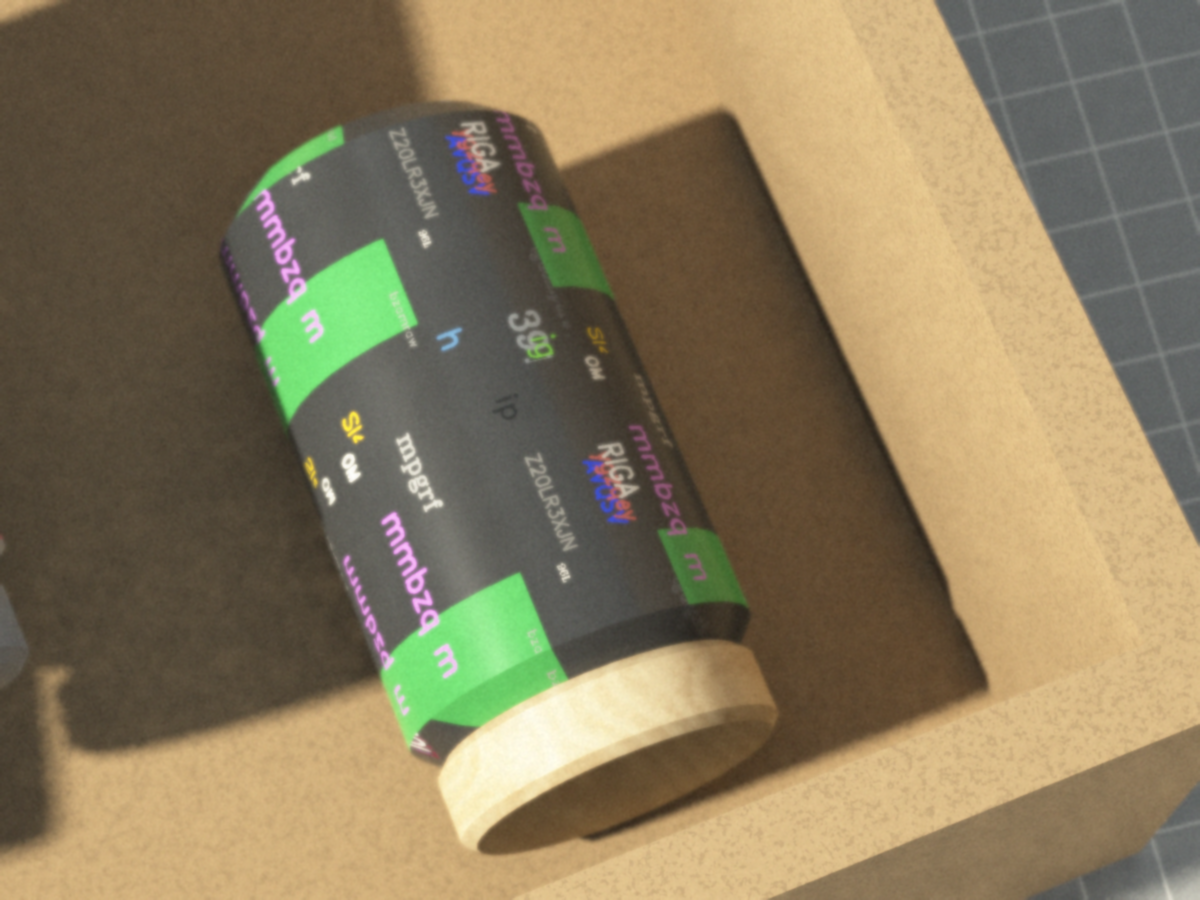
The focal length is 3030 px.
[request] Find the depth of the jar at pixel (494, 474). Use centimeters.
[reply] The jar at pixel (494, 474) sits 50.5 cm from the camera.
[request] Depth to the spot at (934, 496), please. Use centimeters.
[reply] The z-distance from the camera to the spot at (934, 496) is 54.1 cm.
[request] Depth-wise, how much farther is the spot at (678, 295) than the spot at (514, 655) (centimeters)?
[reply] Compared with the spot at (514, 655), the spot at (678, 295) is farther from the lens by 8.6 cm.
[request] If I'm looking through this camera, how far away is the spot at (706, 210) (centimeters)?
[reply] The camera is separated from the spot at (706, 210) by 58.8 cm.
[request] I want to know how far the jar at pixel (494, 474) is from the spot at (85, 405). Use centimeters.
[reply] In the real scene, the jar at pixel (494, 474) and the spot at (85, 405) are separated by 10.9 cm, point to point.
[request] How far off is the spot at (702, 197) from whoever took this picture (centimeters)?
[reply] The distance between the lens and the spot at (702, 197) is 58.9 cm.
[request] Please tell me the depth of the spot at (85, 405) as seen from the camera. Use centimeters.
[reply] The range from the camera to the spot at (85, 405) is 57.7 cm.
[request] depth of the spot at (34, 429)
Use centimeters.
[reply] From the viewpoint of this photo, the spot at (34, 429) is 57.6 cm away.
